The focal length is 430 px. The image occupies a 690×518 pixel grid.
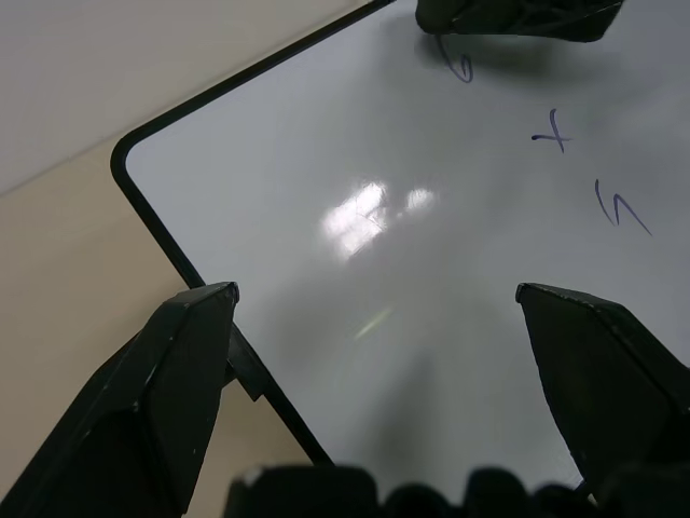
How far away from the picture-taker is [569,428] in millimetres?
82

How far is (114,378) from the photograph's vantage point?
0.06 meters

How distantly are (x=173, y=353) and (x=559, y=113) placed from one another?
0.612 feet

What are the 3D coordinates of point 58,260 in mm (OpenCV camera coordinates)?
(-139, 0, 205)

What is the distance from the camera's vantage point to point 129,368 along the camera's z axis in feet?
0.21

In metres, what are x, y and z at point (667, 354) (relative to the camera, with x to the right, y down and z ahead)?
(0.051, 0.015, 0.066)

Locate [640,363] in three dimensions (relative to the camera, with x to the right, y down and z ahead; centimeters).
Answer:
(4.6, 1.6, 6.5)

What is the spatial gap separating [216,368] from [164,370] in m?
0.02

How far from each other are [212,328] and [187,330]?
0.044ft

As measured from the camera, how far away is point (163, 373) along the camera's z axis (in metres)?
0.06

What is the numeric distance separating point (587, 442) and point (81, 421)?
8.3 centimetres

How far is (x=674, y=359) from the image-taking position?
6.5 centimetres

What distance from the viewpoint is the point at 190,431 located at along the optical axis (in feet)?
0.24

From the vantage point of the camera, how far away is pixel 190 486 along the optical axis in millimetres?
72

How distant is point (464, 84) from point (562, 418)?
0.489 feet

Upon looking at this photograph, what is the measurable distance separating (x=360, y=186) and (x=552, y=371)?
4.15 inches

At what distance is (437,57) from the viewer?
0.615 ft

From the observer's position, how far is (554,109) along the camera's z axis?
0.607 ft
